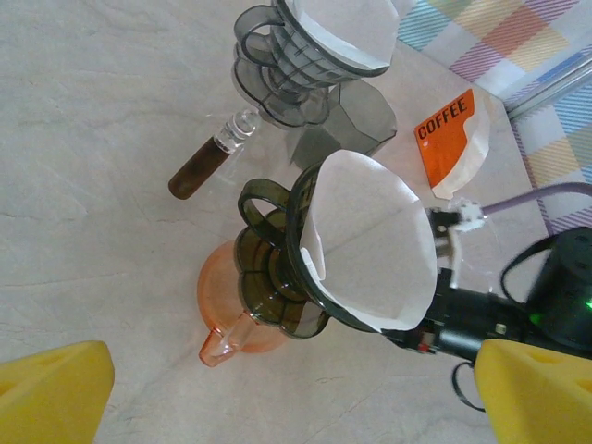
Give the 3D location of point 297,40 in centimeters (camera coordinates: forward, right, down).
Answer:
(21.4, 0.4, -10.9)

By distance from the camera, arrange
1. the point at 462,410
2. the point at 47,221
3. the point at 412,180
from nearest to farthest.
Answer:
1. the point at 47,221
2. the point at 462,410
3. the point at 412,180

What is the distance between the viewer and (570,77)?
0.80m

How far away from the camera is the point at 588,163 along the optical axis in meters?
0.76

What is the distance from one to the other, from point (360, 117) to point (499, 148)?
546mm

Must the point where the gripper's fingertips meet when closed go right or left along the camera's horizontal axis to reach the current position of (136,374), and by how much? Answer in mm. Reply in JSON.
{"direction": "left", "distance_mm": 117}

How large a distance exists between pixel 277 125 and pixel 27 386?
0.24 m

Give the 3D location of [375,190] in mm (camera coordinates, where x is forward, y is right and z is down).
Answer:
(235, 55, -21)

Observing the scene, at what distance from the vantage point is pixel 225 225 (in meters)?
0.36

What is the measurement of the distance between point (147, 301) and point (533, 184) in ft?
2.93

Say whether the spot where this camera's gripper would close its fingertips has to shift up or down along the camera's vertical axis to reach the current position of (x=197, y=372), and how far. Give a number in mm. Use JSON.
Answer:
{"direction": "down", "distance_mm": 86}

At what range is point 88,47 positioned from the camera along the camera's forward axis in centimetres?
35.0

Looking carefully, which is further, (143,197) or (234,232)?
(234,232)

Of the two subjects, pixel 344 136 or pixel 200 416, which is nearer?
pixel 200 416

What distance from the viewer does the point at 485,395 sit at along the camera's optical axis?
90 mm

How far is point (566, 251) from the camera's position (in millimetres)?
229

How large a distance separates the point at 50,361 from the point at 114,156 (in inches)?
11.12

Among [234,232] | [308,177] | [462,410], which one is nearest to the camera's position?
[308,177]

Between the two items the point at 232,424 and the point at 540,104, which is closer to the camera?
the point at 232,424

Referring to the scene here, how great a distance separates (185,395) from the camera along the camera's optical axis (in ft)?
0.93

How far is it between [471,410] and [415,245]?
33.6 cm

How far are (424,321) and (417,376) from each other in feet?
0.56

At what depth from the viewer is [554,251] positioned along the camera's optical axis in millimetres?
234

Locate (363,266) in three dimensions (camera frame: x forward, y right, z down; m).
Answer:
(0.242, 0.048, 0.029)

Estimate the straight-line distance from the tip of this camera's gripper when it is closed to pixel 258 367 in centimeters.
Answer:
24.9

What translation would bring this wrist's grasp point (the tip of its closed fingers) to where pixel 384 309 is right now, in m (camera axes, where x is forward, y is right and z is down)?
(0.120, 0.054, 0.015)

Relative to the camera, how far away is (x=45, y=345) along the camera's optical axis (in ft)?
0.82
